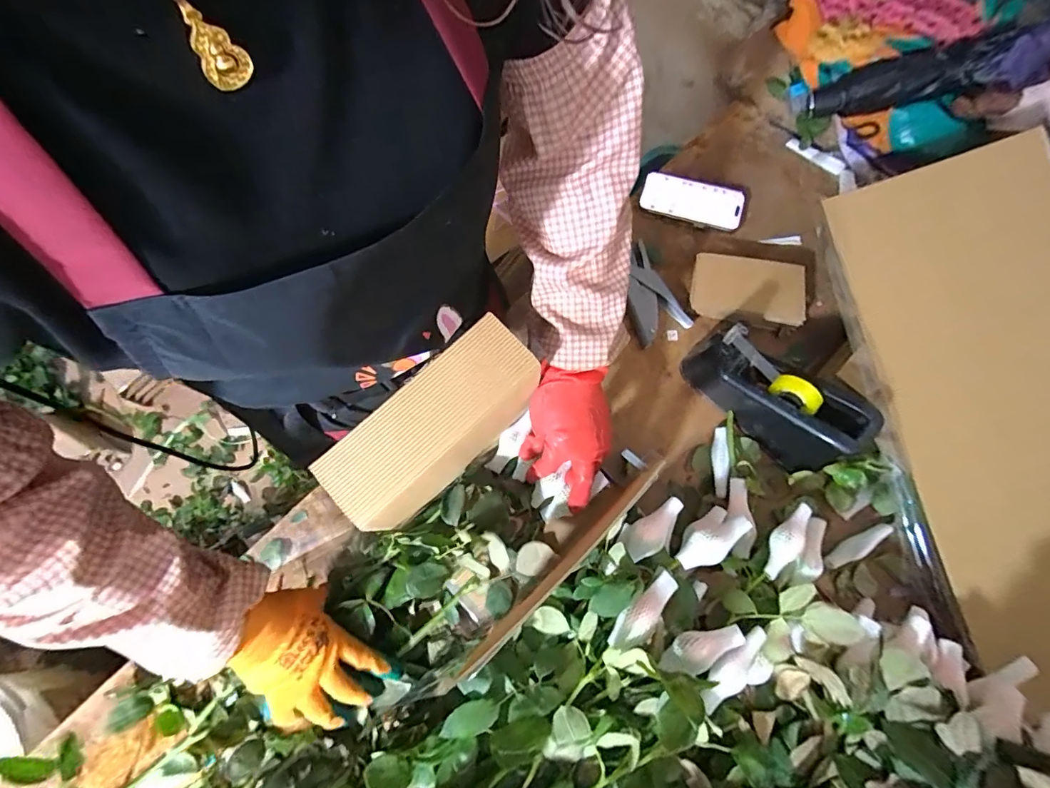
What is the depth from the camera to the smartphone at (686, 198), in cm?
66.2
